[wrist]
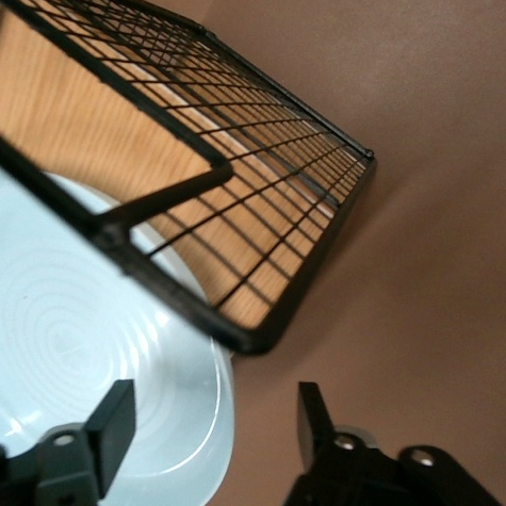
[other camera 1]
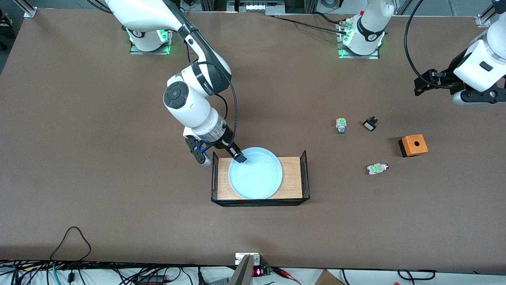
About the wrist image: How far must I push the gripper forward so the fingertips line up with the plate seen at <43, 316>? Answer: 3.9 cm
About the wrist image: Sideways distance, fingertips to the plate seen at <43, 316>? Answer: Left 8.8 cm
